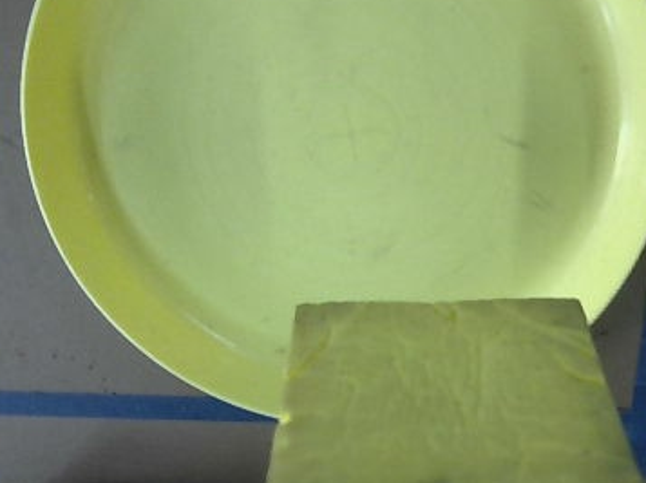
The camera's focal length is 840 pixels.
Query: Relative to the camera, is the surface at (545, 2) farther off than the surface at (58, 337)? Answer yes or no.
Result: no
Query: How far away does the surface at (556, 391) sit from the point where this was shot, in centimeters? Answer in a sentence.
Result: The surface at (556, 391) sits about 14.1 cm away.
Query: Let me check the distance from the surface at (58, 337) to the surface at (37, 109). Measure in centimeters. Tell me briefly.
Result: approx 8.6 cm
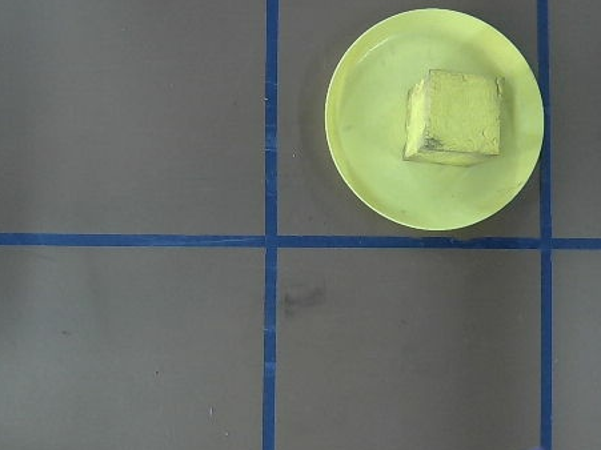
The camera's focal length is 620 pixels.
Query: How far away does the surface at (524, 245) sit from the point where this was shot, in centimeters? Answer in a sentence.
Result: The surface at (524, 245) sits about 53.7 cm away.
Query: Let me check the distance from the surface at (168, 103) to the surface at (587, 119). Measure in centimeters. Tell me briefly.
Result: approx 36.1 cm
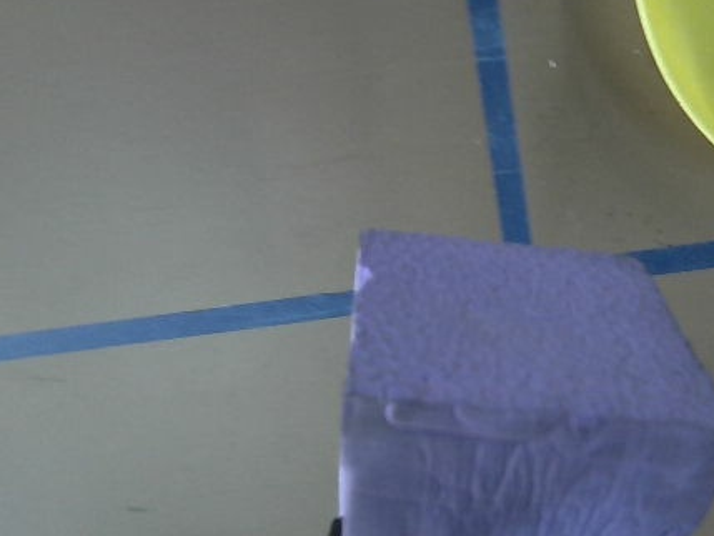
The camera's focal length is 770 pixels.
Query: How far away does the surface at (337, 253) sit from the point where this was shot, in centimeters? Answer in a sentence.
Result: The surface at (337, 253) sits about 27.5 cm away.
Query: Let me check the distance from the surface at (92, 416) to the surface at (337, 253). Measure in centimeters. Tell me briefly.
Result: approx 11.9 cm
